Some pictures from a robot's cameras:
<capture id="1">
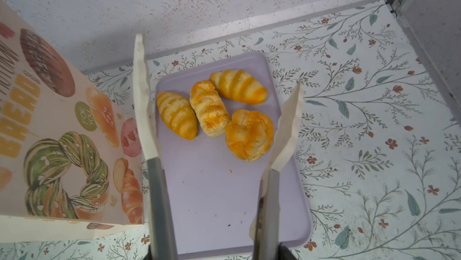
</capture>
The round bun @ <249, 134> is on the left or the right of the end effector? right
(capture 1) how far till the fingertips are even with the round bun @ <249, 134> 22 cm
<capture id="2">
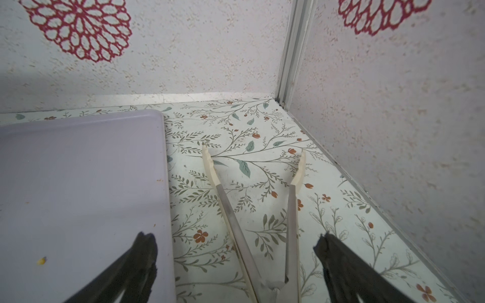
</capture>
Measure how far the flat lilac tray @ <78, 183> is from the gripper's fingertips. 25 cm
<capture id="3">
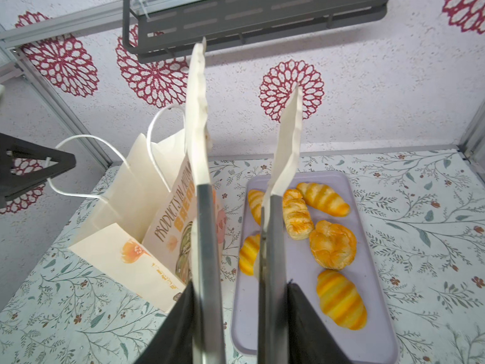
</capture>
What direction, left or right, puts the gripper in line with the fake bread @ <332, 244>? right
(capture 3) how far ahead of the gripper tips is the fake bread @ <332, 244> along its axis 24 cm
